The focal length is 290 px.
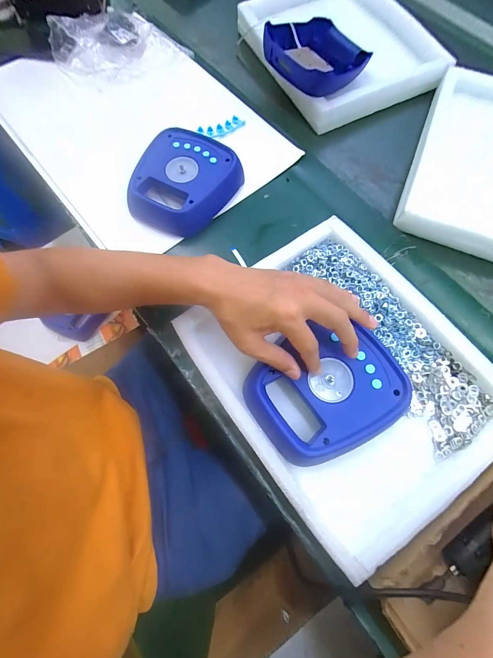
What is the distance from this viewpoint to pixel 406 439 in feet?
1.186

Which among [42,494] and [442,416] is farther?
[442,416]

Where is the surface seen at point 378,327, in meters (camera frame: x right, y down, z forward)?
(0.177, -0.002, 0.387)

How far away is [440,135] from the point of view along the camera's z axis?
1.925 feet

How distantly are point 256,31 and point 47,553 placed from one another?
35.69 inches

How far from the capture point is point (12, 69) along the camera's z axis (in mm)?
626

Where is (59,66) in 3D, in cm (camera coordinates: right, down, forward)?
(-37.6, -52.6, 56.9)

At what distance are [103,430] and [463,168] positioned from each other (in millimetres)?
867

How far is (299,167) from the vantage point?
1.686 feet

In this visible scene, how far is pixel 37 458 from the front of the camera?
0.296 meters

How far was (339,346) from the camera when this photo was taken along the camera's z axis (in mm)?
353

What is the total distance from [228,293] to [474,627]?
0.330 meters

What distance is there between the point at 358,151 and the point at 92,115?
23.43 inches

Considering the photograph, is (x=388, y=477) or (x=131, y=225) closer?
(x=388, y=477)

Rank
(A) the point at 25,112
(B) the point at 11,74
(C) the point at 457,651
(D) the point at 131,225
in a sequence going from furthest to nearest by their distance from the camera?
1. (D) the point at 131,225
2. (A) the point at 25,112
3. (B) the point at 11,74
4. (C) the point at 457,651

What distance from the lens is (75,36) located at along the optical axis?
52.2cm

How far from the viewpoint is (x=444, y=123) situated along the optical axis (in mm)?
568

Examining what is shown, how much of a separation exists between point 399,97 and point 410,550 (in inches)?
28.95

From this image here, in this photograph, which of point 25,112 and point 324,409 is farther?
point 25,112

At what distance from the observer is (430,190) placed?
2.189ft

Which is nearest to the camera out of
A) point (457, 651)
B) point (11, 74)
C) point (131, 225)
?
point (457, 651)

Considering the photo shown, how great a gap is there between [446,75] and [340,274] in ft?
1.557

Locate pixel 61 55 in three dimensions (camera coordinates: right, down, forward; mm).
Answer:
(-387, -572, 594)
